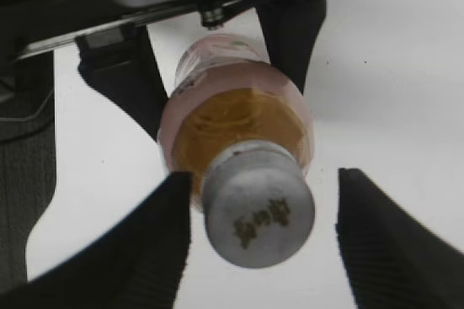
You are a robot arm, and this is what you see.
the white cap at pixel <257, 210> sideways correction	left 0.3 centimetres
